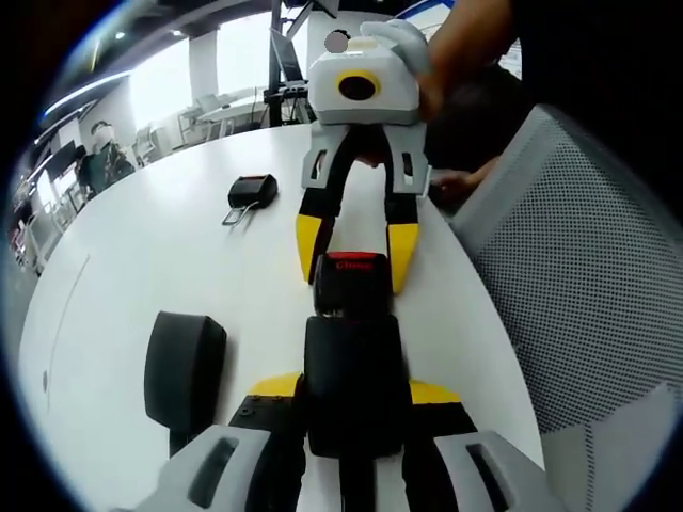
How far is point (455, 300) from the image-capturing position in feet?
0.543

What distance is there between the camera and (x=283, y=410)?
72 mm

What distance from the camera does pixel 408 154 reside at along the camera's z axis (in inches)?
5.82

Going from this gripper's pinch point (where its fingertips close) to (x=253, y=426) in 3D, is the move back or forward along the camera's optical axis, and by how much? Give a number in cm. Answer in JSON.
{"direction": "back", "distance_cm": 5.7}

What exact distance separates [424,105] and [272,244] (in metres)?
0.179

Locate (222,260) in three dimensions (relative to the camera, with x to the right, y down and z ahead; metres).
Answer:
(-0.118, -0.010, 0.181)

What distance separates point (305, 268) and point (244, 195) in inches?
4.91

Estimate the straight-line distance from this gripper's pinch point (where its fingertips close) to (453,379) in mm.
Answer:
65

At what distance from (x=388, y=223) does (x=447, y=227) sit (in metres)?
0.107

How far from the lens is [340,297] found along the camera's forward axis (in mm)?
138

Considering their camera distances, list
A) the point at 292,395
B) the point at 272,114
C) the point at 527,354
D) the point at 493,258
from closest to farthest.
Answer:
1. the point at 292,395
2. the point at 527,354
3. the point at 493,258
4. the point at 272,114

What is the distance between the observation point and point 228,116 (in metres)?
1.272

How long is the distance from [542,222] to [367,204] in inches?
7.25

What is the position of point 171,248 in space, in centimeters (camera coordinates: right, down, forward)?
(-20.1, -2.6, 19.0)

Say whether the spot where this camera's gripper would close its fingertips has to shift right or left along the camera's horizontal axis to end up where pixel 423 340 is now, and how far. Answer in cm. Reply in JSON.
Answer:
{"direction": "right", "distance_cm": 4.5}

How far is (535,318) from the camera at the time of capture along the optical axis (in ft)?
0.488

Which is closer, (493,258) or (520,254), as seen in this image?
(520,254)

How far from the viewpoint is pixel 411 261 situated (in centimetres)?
18.9

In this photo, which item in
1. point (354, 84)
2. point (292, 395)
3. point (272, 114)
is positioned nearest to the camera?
point (292, 395)

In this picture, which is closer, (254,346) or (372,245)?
(254,346)

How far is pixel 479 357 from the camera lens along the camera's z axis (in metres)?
0.135

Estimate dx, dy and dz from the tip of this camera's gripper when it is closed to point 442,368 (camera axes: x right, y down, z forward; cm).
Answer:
(5.6, 0.5, 1.5)

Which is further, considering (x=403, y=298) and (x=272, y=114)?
(x=272, y=114)

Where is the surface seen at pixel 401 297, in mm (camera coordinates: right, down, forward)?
(37, 19, 166)

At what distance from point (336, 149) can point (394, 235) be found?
0.081 m

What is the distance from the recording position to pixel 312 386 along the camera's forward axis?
0.311 feet

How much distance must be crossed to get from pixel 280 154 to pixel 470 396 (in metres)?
0.416
